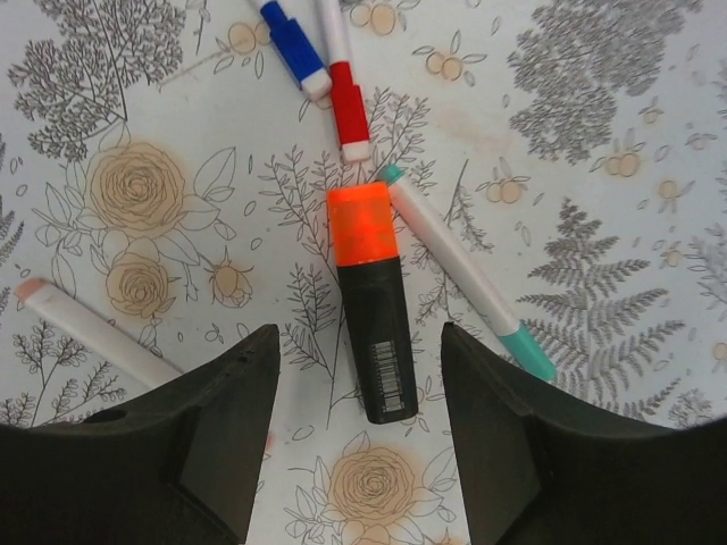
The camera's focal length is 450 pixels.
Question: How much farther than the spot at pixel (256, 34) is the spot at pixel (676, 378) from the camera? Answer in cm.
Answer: 3.7 centimeters

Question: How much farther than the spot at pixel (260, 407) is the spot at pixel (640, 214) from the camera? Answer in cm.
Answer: 9.1 centimeters

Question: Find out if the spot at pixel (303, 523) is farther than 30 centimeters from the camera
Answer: nope

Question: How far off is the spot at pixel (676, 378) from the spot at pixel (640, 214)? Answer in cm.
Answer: 8.6 centimeters

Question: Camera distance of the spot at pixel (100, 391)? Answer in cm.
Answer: 19.5 centimeters

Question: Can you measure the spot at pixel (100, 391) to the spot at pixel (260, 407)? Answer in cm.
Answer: 11.5 centimeters

